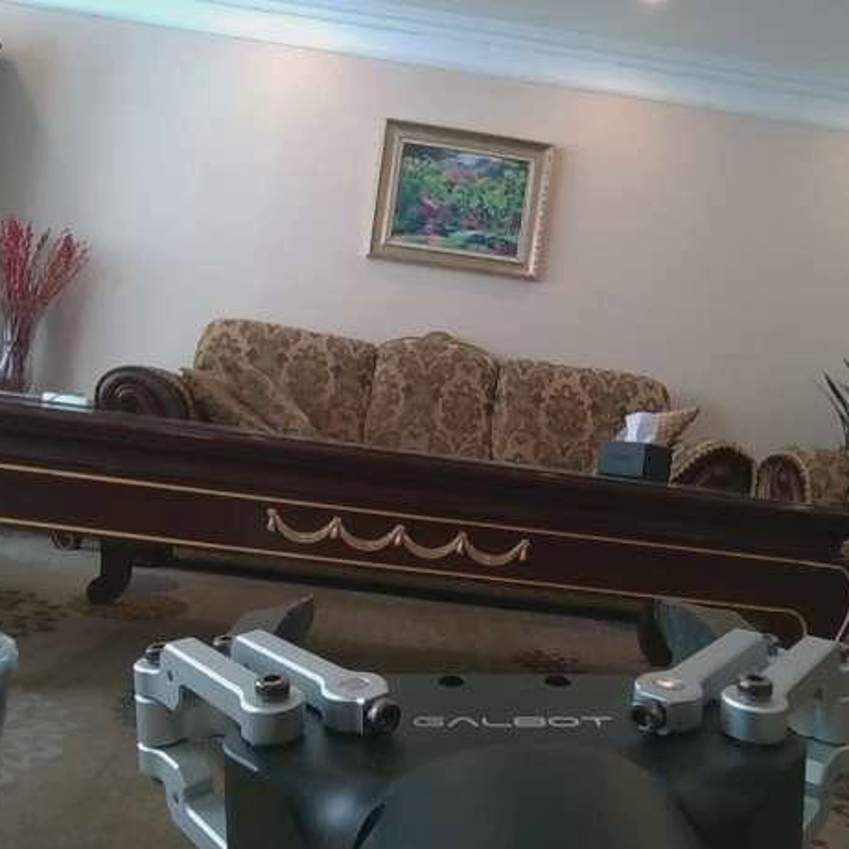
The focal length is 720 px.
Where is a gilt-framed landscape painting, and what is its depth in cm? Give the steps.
Position in the image: (463, 194)
Opposite edges: (381, 187), (545, 211)
Size in pixels = √((545 - 381)² + (211 - 187)²) = 166 px
Physical size ≈ 78.3 cm
Distance = focal length × physical size / size in pixels = 720 × 78.3 / 166 = 339.6 cm
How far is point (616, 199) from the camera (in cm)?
345.2
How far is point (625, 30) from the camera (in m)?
3.324
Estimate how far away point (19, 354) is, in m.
3.140
